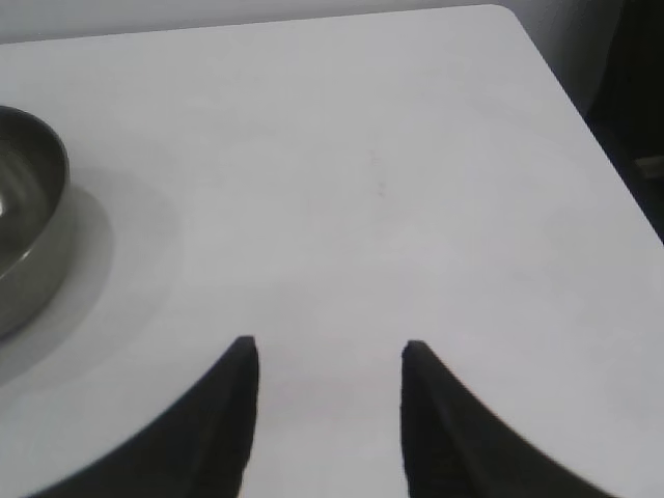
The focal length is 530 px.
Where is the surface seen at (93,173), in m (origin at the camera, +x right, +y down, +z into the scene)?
(-0.216, -0.057, 0.479)

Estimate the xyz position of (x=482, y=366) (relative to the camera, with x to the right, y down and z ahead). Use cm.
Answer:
(9.6, 8.4, 34.7)

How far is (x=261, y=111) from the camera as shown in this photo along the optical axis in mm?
527

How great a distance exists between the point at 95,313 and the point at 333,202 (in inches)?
7.84

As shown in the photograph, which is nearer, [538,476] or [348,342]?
[538,476]

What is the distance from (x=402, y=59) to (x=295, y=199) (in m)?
0.227

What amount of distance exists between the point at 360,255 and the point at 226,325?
112mm

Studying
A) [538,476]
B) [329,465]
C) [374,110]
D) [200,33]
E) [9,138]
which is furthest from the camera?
[200,33]

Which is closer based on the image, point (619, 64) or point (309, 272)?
point (309, 272)

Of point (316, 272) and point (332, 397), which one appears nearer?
point (332, 397)

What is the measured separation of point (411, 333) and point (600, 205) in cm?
19.6

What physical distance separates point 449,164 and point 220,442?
412 mm

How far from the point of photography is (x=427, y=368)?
10.6cm

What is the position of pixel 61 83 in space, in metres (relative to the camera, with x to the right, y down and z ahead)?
(-0.290, -0.163, 0.569)

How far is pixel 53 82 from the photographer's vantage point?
0.571 m

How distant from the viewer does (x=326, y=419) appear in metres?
0.330

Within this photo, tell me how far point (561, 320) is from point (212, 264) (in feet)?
0.839

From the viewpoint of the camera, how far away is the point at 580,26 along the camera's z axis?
2.284 feet

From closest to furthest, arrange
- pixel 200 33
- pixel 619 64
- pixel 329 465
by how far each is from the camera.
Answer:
pixel 329 465 < pixel 200 33 < pixel 619 64

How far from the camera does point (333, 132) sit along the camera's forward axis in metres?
0.503

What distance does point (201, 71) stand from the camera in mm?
574

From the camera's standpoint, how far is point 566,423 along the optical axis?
0.322 m

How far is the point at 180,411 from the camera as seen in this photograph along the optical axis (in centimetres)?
8.7
